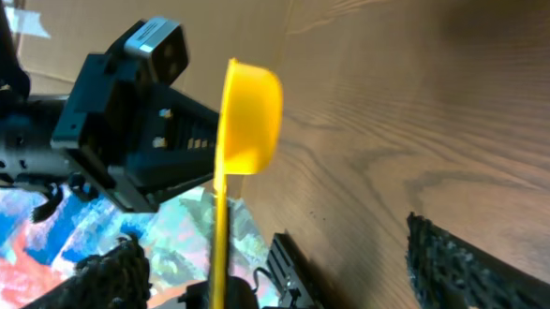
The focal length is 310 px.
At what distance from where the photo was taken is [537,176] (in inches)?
7.90

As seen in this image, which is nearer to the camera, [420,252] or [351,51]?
[420,252]

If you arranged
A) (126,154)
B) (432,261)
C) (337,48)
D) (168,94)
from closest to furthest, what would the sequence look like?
1. (432,261)
2. (126,154)
3. (168,94)
4. (337,48)

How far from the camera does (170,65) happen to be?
227mm

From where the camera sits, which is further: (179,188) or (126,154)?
(179,188)

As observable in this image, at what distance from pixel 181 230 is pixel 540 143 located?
0.834 meters

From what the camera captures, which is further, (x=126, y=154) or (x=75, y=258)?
(x=75, y=258)

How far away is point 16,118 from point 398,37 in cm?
37.2

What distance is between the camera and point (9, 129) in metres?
0.164

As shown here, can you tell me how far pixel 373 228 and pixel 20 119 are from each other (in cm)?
31.8

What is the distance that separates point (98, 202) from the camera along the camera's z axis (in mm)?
790

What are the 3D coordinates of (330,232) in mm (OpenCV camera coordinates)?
(73, 104, 408)

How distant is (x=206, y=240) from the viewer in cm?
89.8

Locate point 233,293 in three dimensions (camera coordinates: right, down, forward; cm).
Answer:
(-4.3, 14.4, 31.5)

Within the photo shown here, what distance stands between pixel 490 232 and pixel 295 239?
0.312 metres

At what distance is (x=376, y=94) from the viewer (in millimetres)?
378

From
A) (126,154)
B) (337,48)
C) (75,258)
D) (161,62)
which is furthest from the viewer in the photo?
(75,258)

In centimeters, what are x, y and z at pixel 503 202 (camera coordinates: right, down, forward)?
(15.9, 3.4, 21.6)

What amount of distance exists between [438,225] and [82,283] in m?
0.265

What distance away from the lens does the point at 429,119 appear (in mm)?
292

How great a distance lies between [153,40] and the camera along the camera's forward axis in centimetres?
20.9

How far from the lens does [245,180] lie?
850mm

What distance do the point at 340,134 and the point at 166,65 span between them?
278 millimetres
